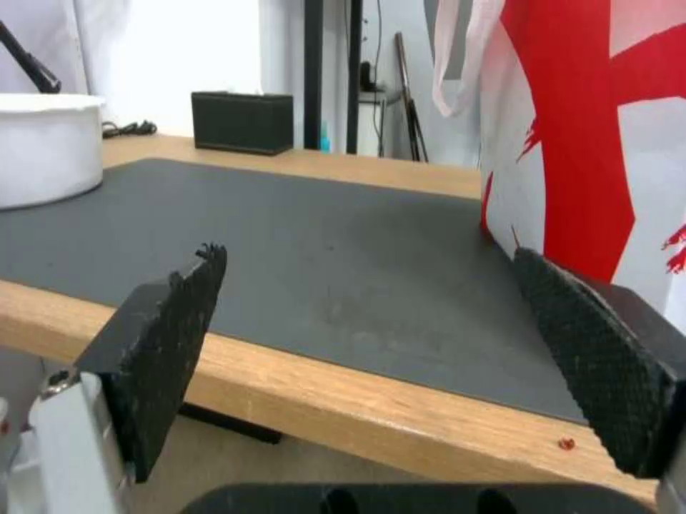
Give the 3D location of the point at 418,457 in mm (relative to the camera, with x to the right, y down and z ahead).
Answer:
(46, 97, 218)

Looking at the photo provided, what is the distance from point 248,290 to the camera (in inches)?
12.45

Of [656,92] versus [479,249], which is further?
[479,249]

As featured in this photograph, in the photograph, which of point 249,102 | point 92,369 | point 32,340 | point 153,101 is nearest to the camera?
point 92,369

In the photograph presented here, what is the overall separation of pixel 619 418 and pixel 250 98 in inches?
30.91

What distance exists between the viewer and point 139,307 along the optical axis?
86 mm

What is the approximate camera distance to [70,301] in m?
0.294

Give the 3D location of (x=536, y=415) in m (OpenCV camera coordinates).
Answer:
(0.124, 0.079, 0.223)

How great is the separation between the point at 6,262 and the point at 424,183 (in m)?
0.569

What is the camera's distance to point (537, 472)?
0.643ft

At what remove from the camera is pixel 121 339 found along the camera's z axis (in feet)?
0.252

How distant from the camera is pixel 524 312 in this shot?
0.310 metres

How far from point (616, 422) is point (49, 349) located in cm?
36.6

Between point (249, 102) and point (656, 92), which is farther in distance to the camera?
point (249, 102)

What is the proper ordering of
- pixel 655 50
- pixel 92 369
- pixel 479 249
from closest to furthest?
pixel 92 369
pixel 655 50
pixel 479 249

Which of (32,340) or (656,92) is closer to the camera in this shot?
(656,92)

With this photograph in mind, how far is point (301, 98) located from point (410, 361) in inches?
39.37

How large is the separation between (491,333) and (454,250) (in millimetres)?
127

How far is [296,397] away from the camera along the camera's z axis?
0.231 meters

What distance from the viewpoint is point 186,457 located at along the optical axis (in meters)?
1.140

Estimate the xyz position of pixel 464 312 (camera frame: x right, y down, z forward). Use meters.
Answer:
(0.106, 0.039, 0.306)

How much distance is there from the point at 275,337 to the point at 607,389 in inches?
8.72

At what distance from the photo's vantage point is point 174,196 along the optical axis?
509 millimetres
